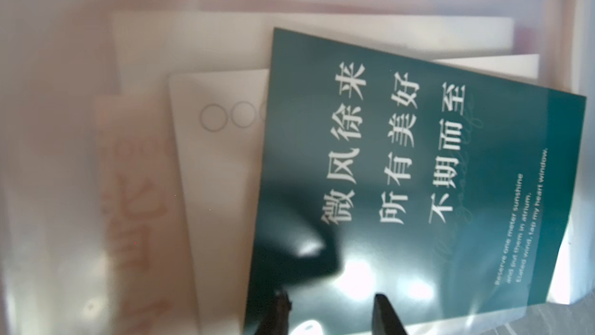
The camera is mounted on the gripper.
In the end effector's own frame, reaching the dark green rectangular card takes a move of 1.2 in right, 1.1 in up and 1.4 in forward.
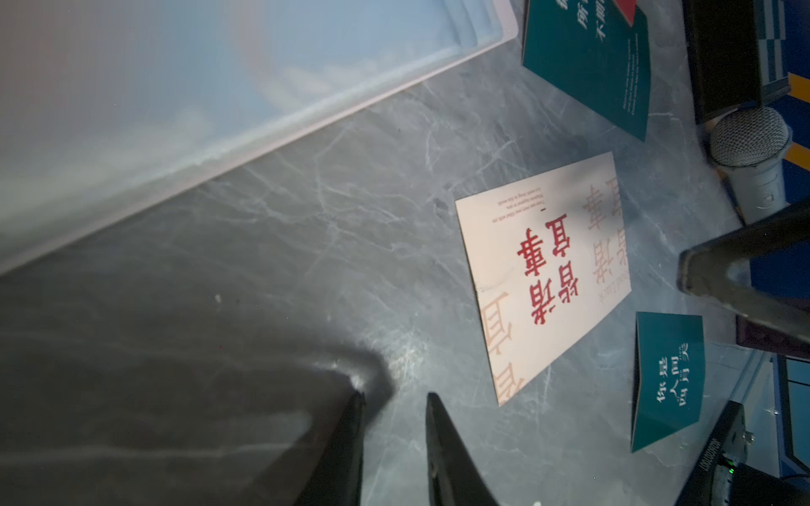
In the end effector's own frame, reaching the cream card @ x=541, y=227 takes a move of 3.0 in right, 1.2 in up and 3.0 in forward.
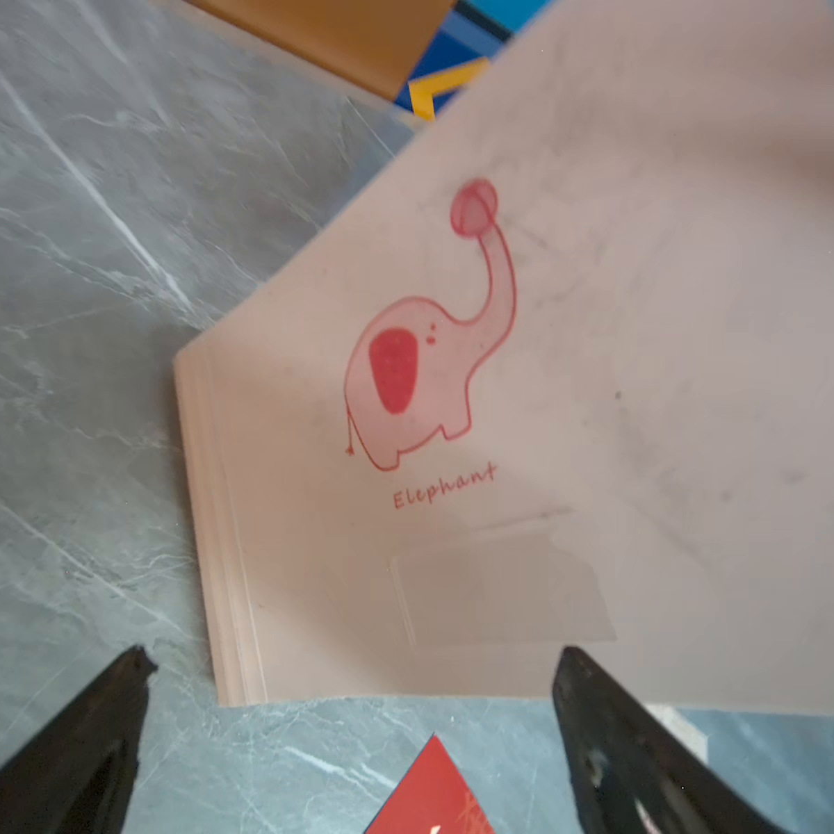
In the end effector's own frame, reaching the red card takes a move of 1.5 in right, 7.2 in down and 2.5 in forward.
